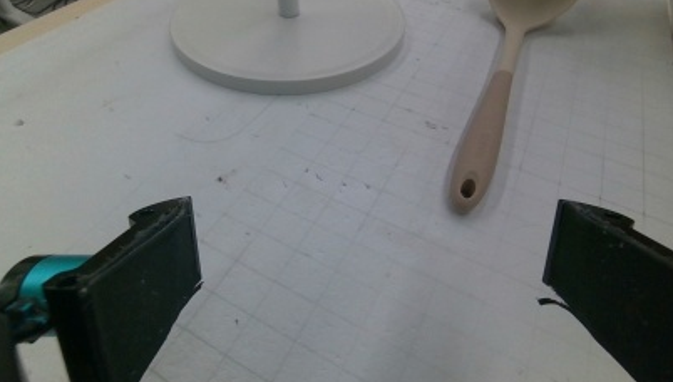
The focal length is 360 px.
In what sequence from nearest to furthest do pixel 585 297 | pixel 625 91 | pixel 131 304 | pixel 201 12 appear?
pixel 131 304 < pixel 585 297 < pixel 625 91 < pixel 201 12

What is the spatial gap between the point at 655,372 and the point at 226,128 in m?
0.239

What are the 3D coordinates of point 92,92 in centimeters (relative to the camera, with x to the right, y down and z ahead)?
(-18.3, -7.4, 27.1)

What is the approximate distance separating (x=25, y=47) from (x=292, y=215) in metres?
0.292

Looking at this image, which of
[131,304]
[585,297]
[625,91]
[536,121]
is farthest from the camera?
[625,91]

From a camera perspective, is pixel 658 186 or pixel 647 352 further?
pixel 658 186

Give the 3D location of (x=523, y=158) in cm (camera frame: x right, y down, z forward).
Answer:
(12.4, -2.2, 24.1)

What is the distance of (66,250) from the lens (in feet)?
0.610

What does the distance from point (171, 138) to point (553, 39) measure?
352 millimetres

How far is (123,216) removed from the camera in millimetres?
201

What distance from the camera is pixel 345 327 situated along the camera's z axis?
6.52 inches

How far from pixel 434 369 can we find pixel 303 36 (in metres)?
0.272

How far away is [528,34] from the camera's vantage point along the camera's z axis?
0.352 metres

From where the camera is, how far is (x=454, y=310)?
17.2cm

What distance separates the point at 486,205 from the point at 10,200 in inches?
10.82

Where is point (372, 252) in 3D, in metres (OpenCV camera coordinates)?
(0.019, 0.032, 0.191)

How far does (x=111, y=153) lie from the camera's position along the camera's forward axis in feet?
0.760

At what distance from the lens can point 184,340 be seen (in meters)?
0.159

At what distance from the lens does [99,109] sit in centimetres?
25.8

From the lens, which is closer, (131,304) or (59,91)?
(131,304)

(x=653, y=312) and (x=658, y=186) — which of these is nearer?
(x=653, y=312)

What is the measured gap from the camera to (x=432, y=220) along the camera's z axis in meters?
0.206

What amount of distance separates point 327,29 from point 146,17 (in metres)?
0.178
